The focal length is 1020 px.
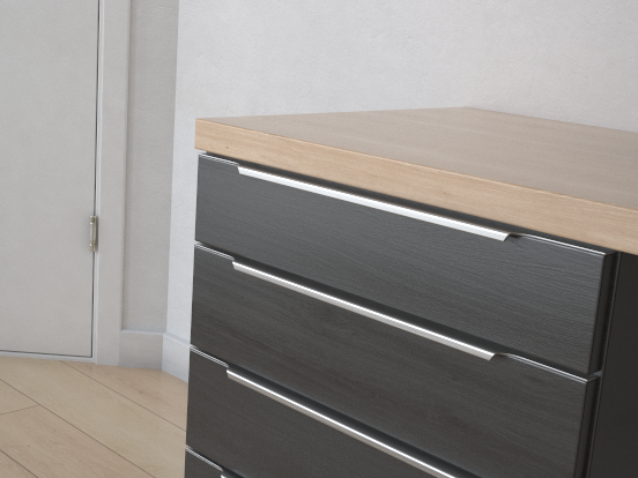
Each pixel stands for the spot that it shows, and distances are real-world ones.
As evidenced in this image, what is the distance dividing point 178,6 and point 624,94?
1.13 meters

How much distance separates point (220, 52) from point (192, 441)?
1046 millimetres

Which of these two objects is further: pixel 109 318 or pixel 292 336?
pixel 109 318

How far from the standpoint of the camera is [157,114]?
7.84 ft

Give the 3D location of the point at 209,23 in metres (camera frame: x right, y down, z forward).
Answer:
(-0.24, -0.48, 2.26)

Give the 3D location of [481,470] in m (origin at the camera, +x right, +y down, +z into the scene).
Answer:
(0.17, 0.25, 1.11)

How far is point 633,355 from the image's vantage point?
3.44 ft

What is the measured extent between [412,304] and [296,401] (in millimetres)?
233

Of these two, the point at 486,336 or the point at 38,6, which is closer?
the point at 486,336

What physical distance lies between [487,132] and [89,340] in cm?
139

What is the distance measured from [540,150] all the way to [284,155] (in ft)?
1.05

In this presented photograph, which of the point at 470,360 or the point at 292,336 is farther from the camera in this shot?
the point at 292,336

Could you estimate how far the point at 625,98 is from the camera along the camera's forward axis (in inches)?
62.4

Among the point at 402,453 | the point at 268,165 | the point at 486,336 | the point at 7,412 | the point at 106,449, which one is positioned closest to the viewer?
the point at 486,336

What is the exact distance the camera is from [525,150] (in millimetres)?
1287

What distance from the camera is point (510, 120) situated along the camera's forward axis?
1.62 metres

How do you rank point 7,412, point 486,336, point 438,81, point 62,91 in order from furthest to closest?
point 62,91 → point 7,412 → point 438,81 → point 486,336

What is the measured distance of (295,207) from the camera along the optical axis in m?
1.27

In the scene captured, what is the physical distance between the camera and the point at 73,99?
2381 millimetres

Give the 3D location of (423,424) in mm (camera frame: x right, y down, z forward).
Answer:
(117, 208, 1157)

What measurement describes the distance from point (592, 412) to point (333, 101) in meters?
1.12

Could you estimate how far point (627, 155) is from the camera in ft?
4.30

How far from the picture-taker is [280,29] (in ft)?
6.91
